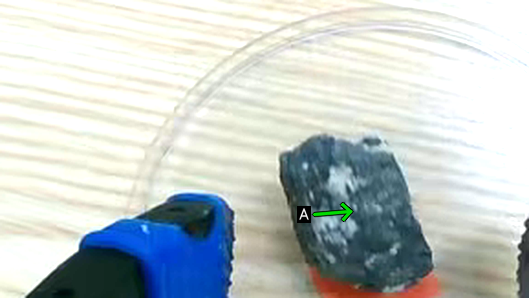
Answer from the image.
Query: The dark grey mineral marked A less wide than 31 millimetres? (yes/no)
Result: yes
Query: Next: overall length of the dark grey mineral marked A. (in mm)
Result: ~29 millimetres
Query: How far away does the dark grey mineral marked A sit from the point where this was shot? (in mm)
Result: ~119 millimetres
